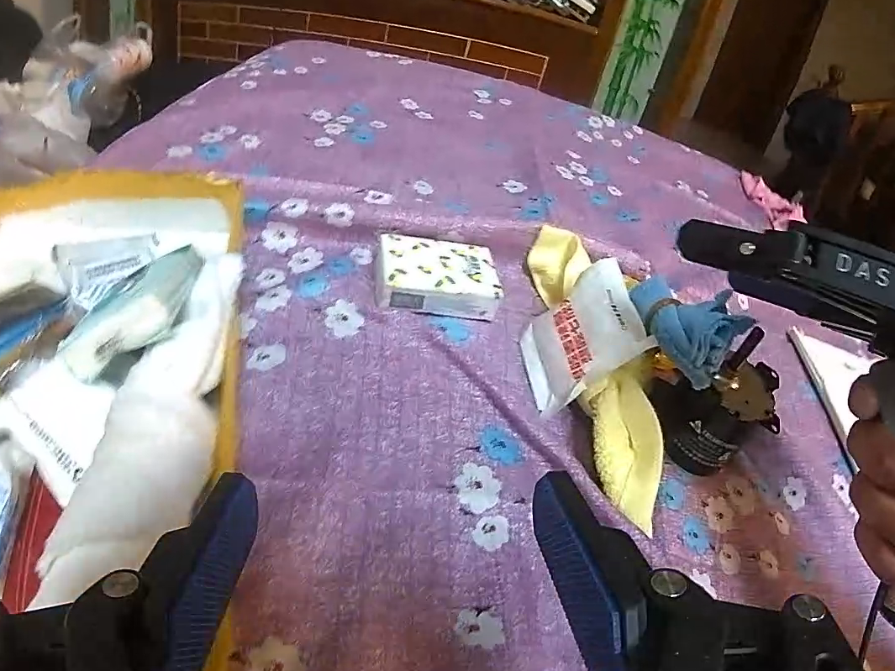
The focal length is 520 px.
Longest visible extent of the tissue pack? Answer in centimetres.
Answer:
7.5 centimetres.
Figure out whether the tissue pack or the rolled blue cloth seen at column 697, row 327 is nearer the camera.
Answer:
The rolled blue cloth.
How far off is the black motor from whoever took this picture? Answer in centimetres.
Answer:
23.9 centimetres.
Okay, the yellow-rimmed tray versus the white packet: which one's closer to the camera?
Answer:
The yellow-rimmed tray.
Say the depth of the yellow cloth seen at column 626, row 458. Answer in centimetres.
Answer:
23.4 centimetres.
